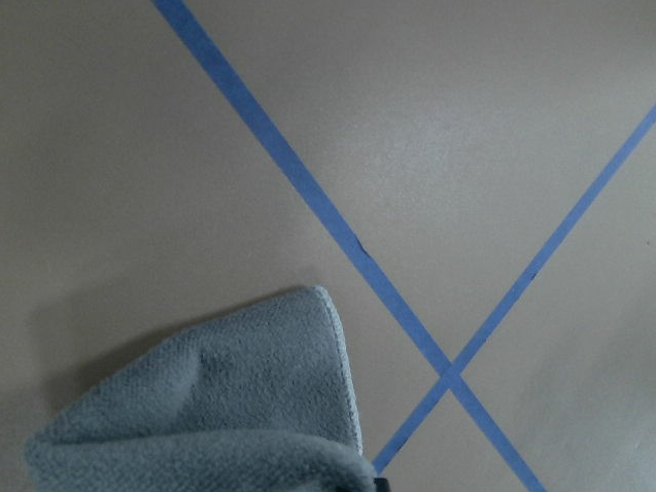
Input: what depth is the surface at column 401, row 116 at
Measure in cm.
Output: It's 23.9 centimetres away.
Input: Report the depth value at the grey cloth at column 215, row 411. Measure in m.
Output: The grey cloth at column 215, row 411 sits about 0.193 metres away.
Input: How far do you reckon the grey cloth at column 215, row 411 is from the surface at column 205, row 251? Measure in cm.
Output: Roughly 6.5 centimetres.
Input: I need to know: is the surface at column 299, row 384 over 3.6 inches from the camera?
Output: yes
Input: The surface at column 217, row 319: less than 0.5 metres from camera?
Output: yes
